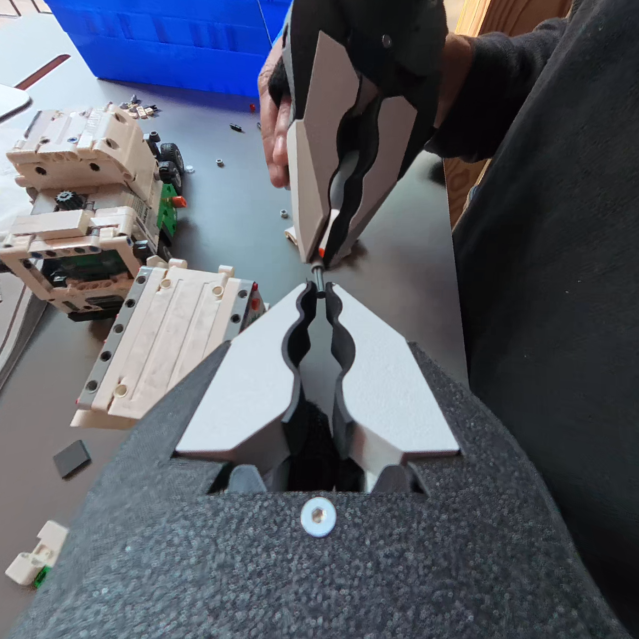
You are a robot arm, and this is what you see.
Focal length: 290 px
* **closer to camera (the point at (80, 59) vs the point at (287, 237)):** point at (287, 237)
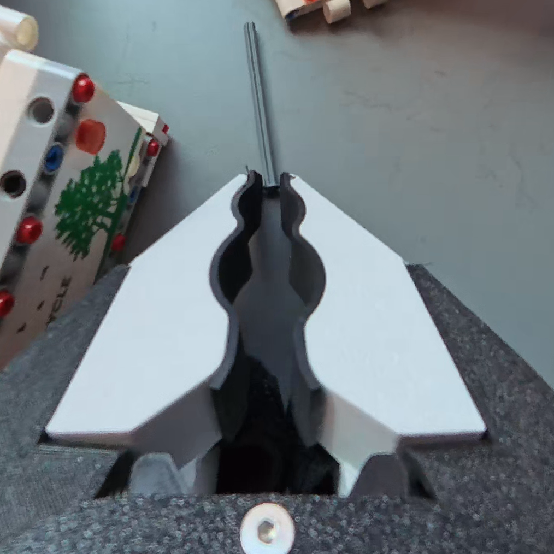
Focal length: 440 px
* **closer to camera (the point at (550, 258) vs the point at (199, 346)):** point at (199, 346)
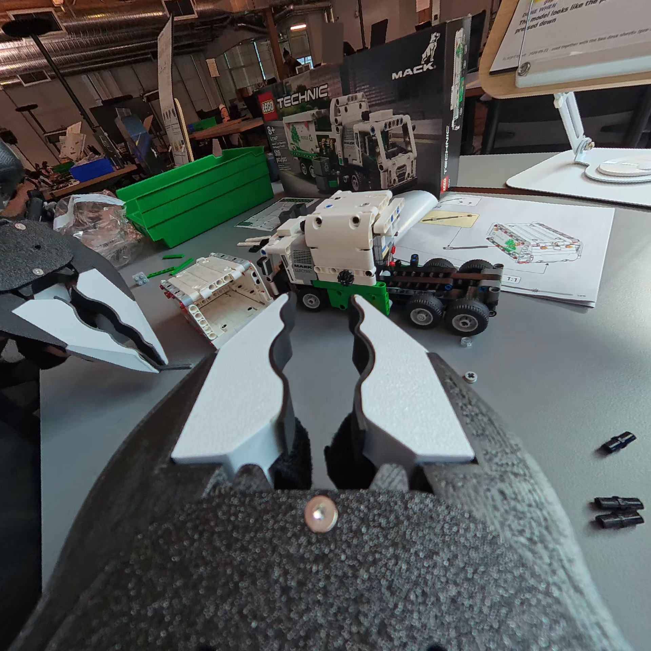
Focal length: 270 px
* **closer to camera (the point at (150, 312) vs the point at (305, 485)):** point at (305, 485)
